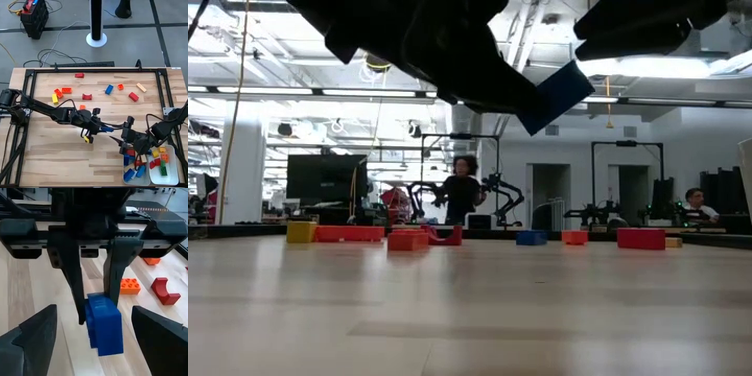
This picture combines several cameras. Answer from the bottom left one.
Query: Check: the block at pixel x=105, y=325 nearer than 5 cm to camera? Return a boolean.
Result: False
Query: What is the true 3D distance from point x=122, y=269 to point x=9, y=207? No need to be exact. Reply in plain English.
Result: In the real scene, point x=122, y=269 and point x=9, y=207 are separated by 49 cm, point to point.
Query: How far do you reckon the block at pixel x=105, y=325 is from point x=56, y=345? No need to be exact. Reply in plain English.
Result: Straight-line distance, the block at pixel x=105, y=325 to point x=56, y=345: 18 cm.
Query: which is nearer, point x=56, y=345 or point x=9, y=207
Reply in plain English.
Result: Weighing point x=56, y=345 against point x=9, y=207 for camera distance, the nearer is point x=56, y=345.
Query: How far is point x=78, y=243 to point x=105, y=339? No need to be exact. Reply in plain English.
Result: The real-world distance between point x=78, y=243 and point x=105, y=339 is approximately 10 cm.
